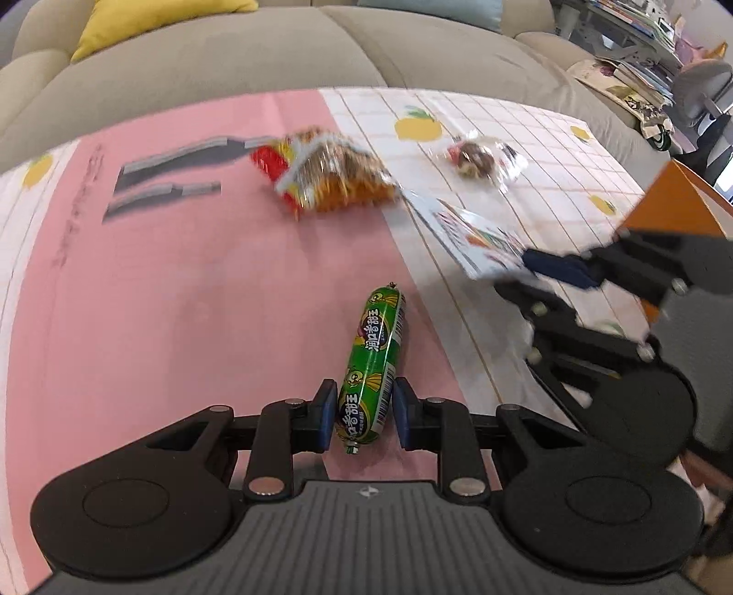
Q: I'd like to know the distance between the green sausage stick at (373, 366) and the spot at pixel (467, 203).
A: 7.1 inches.
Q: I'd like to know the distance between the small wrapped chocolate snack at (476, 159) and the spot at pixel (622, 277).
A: 7.0 inches.
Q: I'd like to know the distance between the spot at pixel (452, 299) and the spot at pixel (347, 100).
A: 10.6 inches.
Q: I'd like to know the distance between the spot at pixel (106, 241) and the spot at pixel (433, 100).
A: 15.3 inches.
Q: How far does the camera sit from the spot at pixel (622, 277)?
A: 5.5 inches.
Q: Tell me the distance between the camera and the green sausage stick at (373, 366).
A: 5.7 inches.
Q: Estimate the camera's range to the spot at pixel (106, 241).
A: 7.5 inches.
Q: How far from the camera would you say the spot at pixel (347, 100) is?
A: 13.1 inches.
